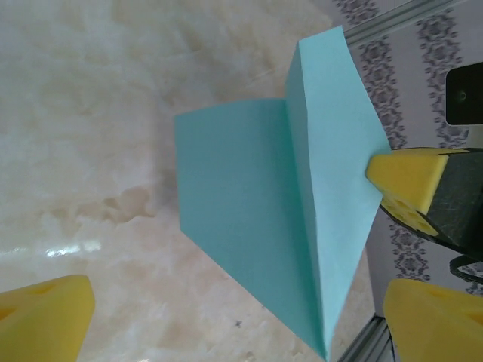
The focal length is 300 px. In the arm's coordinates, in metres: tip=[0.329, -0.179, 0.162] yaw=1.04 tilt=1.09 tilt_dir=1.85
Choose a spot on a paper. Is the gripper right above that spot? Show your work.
Paper: at (279, 201)
Going straight down, the gripper lands at: (42, 273)
Offset right in the picture ≈ 0.079 m
Offset up in the picture ≈ 0.044 m
Picture right, in the arm's axes = (cos(yaw), sin(yaw)) = (cos(1.04), sin(1.04)) = (0.506, 0.862)
Picture up, in the arm's axes = (-sin(yaw), cos(yaw)) = (-0.862, 0.506)
Move = offset right × picture right + offset up × picture up = 0.079 × (0.506, 0.862) + 0.044 × (-0.862, 0.506) = (0.002, 0.090) m
New position = tip + move = (0.329, -0.179) + (0.002, 0.090) = (0.331, -0.089) m
Distance to move = √(0.002² + 0.090²) = 0.090 m
Lined up (within 0.02 m)? 0.090 ≥ 0.02, so no
